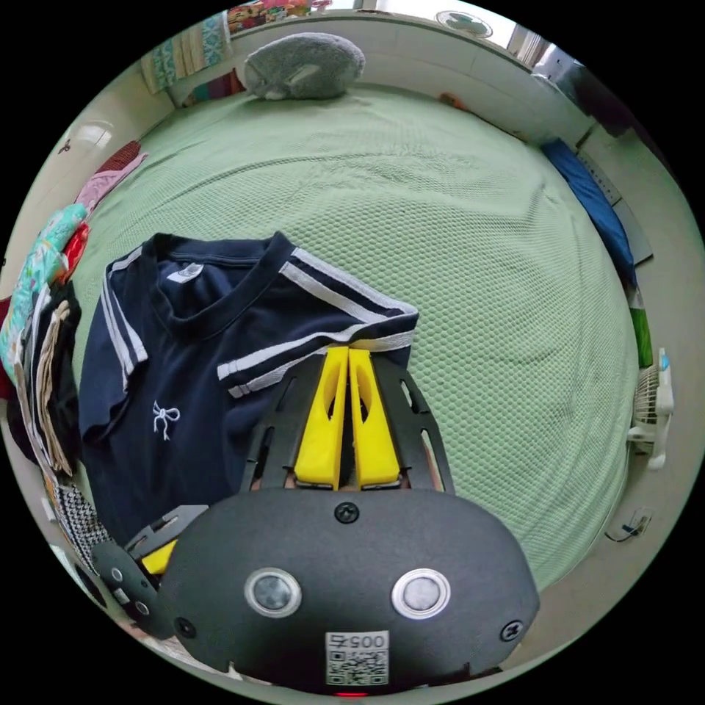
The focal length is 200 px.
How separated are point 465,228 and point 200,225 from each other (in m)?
0.378

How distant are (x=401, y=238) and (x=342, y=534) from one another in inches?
10.08

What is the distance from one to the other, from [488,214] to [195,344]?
0.445m

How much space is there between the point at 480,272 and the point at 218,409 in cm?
33.5

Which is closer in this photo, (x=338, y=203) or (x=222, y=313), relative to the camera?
(x=222, y=313)

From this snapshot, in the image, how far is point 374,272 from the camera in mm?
201

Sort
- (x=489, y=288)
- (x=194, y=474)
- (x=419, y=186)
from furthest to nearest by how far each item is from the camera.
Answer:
1. (x=419, y=186)
2. (x=489, y=288)
3. (x=194, y=474)

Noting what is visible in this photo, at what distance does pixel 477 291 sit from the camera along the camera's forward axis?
206 mm

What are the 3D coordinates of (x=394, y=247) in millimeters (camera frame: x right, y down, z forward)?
(45, -123, 208)

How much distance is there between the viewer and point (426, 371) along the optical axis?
0.610ft

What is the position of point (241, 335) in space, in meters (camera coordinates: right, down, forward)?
(-0.112, -0.023, 0.185)

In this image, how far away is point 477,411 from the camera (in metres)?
0.181

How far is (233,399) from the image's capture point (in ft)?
0.587

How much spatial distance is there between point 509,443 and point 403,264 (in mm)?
229

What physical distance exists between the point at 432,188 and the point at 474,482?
41.0cm

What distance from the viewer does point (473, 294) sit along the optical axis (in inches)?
8.06

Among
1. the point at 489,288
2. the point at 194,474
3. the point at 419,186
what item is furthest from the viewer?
the point at 419,186

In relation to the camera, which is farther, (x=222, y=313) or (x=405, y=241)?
(x=405, y=241)

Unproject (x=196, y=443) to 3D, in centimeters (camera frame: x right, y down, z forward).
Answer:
(-16.9, 9.1, 17.0)

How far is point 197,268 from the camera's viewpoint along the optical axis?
18.0 centimetres

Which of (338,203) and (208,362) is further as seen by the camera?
(338,203)

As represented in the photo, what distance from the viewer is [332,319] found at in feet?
0.605

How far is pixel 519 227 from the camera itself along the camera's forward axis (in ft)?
0.804
